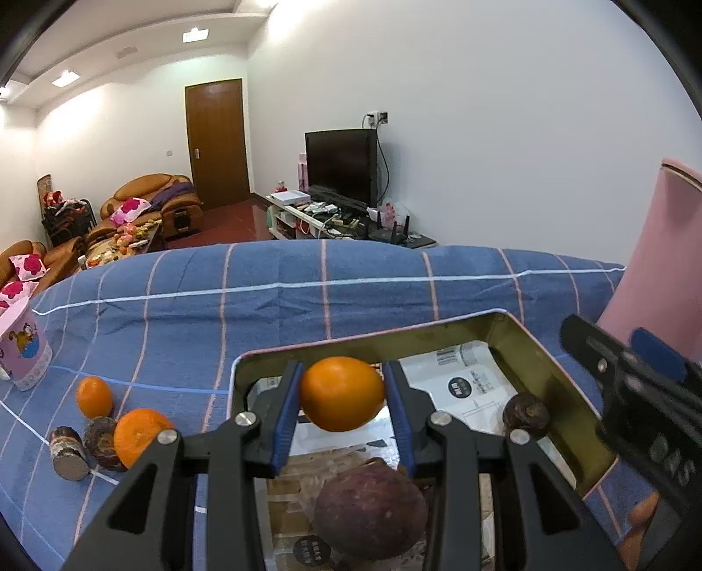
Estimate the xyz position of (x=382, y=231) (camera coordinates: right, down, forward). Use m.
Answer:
(0.188, -0.326, 1.243)

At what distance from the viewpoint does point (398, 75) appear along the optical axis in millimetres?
1045

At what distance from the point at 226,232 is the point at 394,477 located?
3118mm

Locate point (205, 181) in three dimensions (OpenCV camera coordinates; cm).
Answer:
(-210.1, -180.2, 340.9)

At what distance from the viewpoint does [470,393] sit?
0.175 m

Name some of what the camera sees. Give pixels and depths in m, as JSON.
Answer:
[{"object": "blue checked cloth", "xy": [263, 308], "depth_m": 0.213}, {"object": "pink-rimmed tin tray", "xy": [566, 387], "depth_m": 0.121}, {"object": "large dull purple-brown fruit", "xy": [370, 509], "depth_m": 0.079}]

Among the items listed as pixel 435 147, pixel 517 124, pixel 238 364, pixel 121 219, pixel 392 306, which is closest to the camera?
pixel 238 364

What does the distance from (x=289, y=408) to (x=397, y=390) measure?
0.040m

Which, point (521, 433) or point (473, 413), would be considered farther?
point (473, 413)

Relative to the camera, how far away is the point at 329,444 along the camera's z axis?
0.150 m

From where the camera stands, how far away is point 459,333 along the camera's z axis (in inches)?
7.57

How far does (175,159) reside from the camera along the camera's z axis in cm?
296.7

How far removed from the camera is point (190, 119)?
278.4 centimetres

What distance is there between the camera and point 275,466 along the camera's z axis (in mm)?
66

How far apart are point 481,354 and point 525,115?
103.8 cm

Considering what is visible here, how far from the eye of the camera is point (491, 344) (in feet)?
0.663

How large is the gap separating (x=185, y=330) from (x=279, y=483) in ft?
0.511

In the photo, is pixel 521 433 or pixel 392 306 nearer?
pixel 521 433
